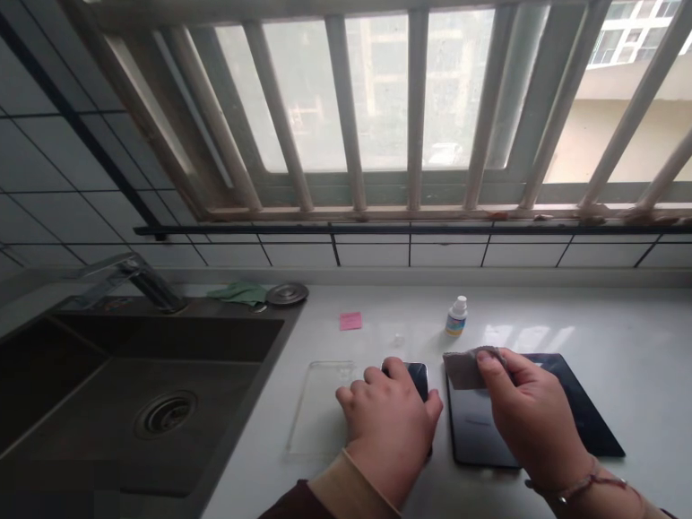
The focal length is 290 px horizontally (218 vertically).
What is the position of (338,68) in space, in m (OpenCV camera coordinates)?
(-0.007, -0.338, 0.386)

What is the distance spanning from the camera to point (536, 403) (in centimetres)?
23.5

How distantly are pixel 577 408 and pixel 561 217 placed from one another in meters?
0.385

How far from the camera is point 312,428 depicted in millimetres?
366

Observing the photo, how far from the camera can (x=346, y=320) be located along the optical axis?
54.4 centimetres

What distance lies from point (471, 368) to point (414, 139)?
424 mm

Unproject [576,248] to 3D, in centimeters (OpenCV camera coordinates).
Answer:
(45.3, -2.9, 50.8)

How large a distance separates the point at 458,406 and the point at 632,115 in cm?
58.1

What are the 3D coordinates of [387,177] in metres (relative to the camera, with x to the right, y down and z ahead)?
(0.075, -0.189, 0.490)

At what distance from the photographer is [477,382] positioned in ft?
0.994

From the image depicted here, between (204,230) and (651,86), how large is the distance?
0.768 m

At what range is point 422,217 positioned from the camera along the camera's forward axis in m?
0.509

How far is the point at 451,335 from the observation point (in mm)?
471

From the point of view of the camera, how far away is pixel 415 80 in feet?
1.223

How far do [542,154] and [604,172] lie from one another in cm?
11.2

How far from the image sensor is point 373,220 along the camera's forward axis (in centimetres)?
53.6

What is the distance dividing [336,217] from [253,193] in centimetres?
16.4

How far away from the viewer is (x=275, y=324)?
1.894 ft
